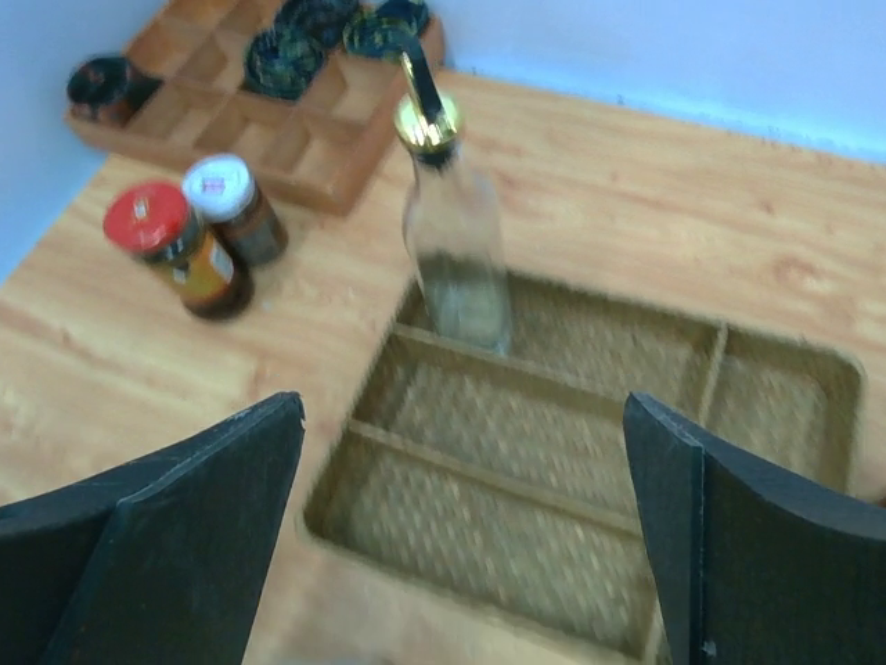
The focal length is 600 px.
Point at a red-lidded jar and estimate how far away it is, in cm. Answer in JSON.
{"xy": [154, 227], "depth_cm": 44.9}
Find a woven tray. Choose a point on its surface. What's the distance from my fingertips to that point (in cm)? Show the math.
Where the fingertips would meet: at (460, 407), depth ≈ 14.9 cm
Woven tray: at (471, 492), depth ≈ 47.1 cm
Forward = object depth - fingertip depth = 47.1 - 14.9 = 32.2 cm
Right of the fingertips ≈ -0.5 cm
Down from the fingertips ≈ 10.9 cm
Distance = √(forward² + right² + down²) = √(32.2² + (-0.5)² + 10.9²) = 34.0 cm
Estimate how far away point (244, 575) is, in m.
0.115
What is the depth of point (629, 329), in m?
0.513
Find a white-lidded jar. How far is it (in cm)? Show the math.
Pixel: (223, 193)
Edges: (203, 159), (265, 263)
Apparent size = √((265 - 203)² + (263 - 159)²) = 121 px
Real size ≈ 10.6 cm
Distance = focal length · real size / apparent size = 600 · 10.6 / 121 = 52.6 cm
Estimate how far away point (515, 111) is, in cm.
65.5
